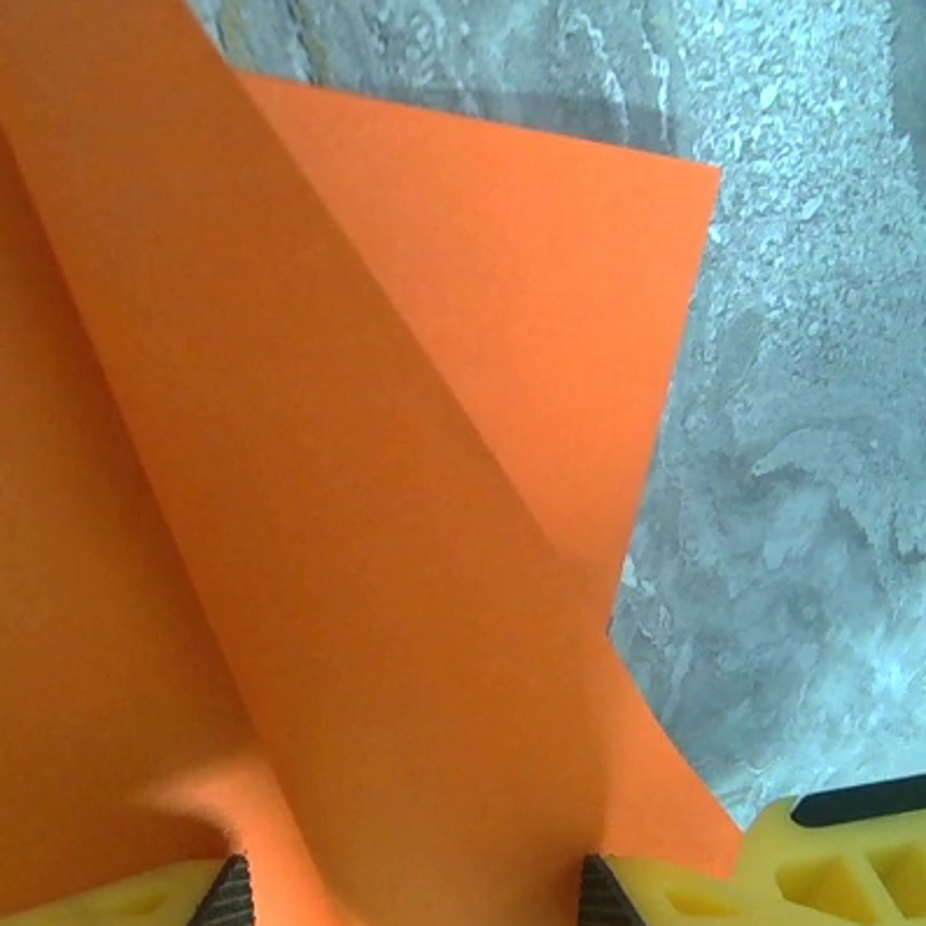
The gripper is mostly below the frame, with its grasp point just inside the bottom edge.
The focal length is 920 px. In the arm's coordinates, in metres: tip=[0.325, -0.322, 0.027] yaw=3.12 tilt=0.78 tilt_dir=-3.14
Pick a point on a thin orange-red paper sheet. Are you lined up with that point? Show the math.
Thin orange-red paper sheet: at (376, 327)
Going straight down, the gripper lands at: (413, 905)
Error right in the image ≈ 0.000 m
Error up in the image ≈ 0.058 m
Image right, in the arm's axes = (cos(yaw), sin(yaw)) = (cos(3.12), sin(3.12)) = (-1.000, 0.022)
Image up, in the arm's axes = (-sin(yaw), cos(yaw)) = (-0.022, -1.000)
Move = error right × image right + error up × image up = 0.000 × (-1.000, 0.022) + 0.058 × (-0.022, -1.000) = (-0.001, -0.058) m
Goal = tip + move = (0.325, -0.322) + (-0.001, -0.058) = (0.324, -0.380) m
Length of the move = √((-0.001)² + (-0.058)²) = 0.058 m
Lined up (within 0.02 m)? 0.058 ≥ 0.02, so no
